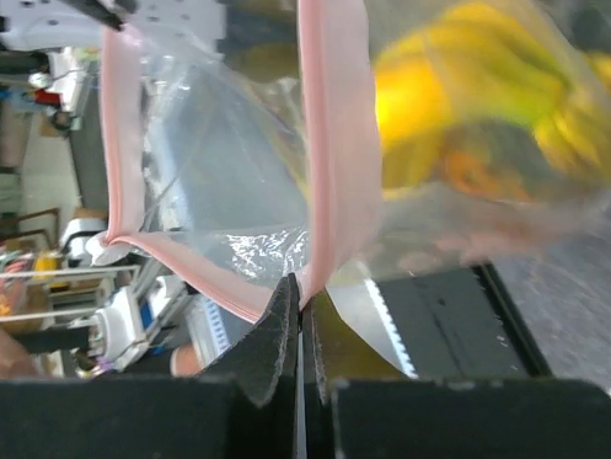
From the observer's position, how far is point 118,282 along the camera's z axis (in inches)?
147.02

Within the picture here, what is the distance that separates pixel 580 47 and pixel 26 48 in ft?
1.52

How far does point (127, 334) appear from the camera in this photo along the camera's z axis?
3.323 feet

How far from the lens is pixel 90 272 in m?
3.31

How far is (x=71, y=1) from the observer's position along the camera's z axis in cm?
15.8

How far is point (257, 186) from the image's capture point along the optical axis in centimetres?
21.2

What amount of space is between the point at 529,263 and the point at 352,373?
364 millimetres

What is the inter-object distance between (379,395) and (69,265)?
3.61 metres

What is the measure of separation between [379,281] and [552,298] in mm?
185

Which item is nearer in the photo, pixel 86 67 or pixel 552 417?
pixel 552 417

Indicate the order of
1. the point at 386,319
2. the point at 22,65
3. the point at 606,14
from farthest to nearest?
the point at 22,65 > the point at 386,319 > the point at 606,14

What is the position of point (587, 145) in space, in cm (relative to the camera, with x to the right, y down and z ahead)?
(18.9, -5.6, 31.8)

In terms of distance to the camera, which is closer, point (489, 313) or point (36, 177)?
point (489, 313)

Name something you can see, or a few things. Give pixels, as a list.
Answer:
- zipper strip (328, 99)

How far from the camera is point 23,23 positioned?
0.41m

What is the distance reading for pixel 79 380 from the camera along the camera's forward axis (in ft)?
0.11

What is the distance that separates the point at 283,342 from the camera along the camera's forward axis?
0.309ft

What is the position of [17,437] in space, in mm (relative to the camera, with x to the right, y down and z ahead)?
(-19, 14, 32)
